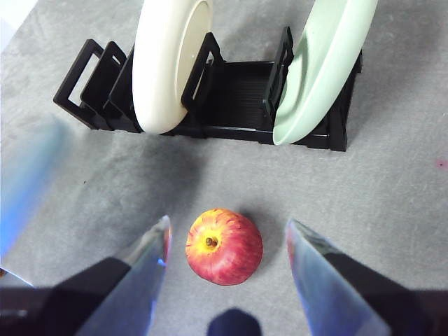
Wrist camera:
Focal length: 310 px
Operator: Please work out how wide the apple is. I need it in inches. Roughly is fine. Answer in a sentence.
Robot: I'd put it at 3 inches.
Operator: In this picture, how far from the camera is the apple, in inches? Roughly is fine. Answer in a sentence.
Robot: The apple sits about 11 inches away.
